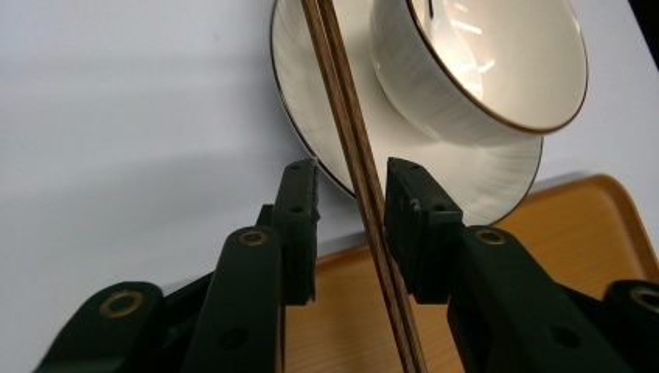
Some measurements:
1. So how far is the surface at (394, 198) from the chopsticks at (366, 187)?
1.6 cm
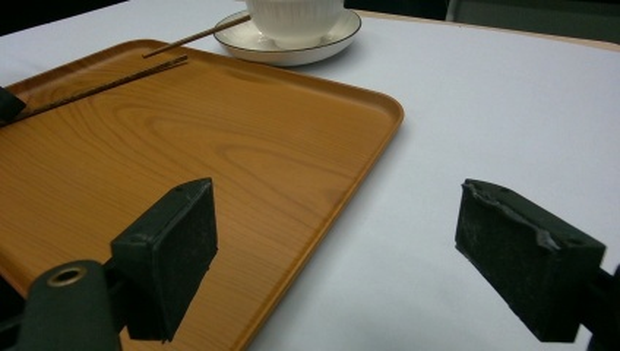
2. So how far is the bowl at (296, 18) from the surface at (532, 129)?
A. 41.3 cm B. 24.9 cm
B
